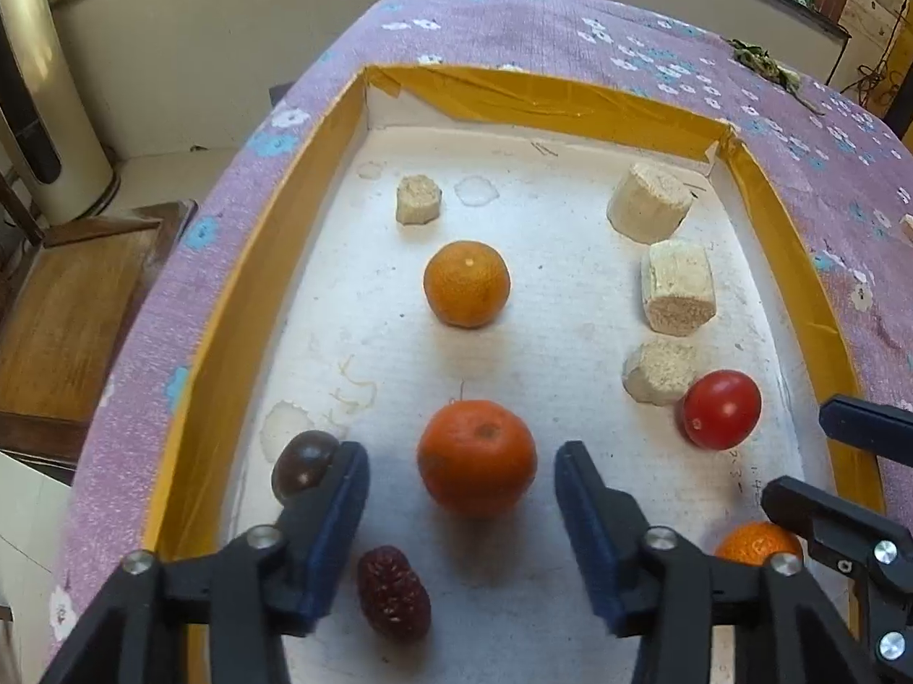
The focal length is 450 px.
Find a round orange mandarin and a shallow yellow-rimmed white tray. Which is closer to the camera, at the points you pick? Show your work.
Round orange mandarin: at (478, 456), depth ≈ 11.7 cm
Shallow yellow-rimmed white tray: at (619, 106), depth ≈ 22.4 cm
Compare the depths: 11.7 < 22.4
Answer: round orange mandarin
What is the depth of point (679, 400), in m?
0.160
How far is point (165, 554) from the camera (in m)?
0.087
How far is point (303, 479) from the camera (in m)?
0.116
